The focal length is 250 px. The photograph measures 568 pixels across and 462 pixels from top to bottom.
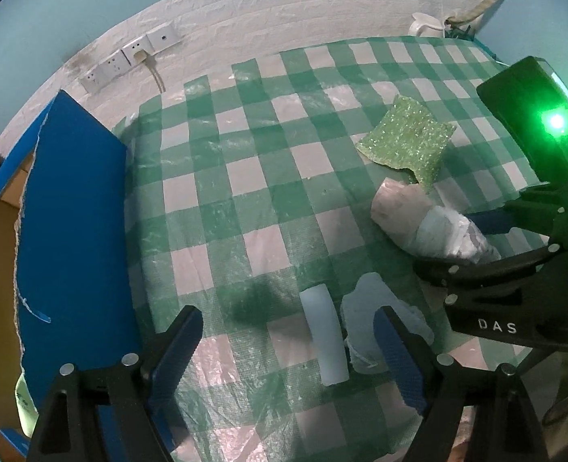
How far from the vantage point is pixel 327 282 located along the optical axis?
176mm

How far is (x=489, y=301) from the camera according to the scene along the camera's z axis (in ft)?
0.251

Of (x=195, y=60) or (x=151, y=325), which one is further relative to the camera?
(x=195, y=60)

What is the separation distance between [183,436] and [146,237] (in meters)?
0.165

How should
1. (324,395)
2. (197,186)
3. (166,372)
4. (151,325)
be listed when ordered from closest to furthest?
(166,372) → (324,395) → (151,325) → (197,186)

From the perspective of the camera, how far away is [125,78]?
55.5 cm

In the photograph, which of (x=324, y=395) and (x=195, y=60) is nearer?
(x=324, y=395)

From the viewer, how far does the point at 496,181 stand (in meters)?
0.192

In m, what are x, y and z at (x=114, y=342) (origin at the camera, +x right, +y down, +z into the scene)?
(-0.120, 0.077, 0.133)

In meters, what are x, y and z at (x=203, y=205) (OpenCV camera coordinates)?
(-0.066, -0.021, 0.197)

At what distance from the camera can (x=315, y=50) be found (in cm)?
24.0

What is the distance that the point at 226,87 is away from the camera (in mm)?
238

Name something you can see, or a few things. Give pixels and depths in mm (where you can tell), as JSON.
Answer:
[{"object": "white foam cylinder", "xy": [327, 334], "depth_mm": 153}, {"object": "crumpled pale cloth", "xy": [369, 316]}, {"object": "blue cardboard box", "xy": [73, 226], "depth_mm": 128}, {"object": "white kettle", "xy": [426, 26]}, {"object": "checked tablecloth", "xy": [248, 162], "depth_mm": 213}]

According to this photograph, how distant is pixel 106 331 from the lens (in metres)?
0.130

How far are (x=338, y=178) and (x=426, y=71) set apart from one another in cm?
22.7

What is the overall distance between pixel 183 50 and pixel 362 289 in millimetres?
807

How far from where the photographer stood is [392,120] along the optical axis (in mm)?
215

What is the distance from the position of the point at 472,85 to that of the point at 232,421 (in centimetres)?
47.3
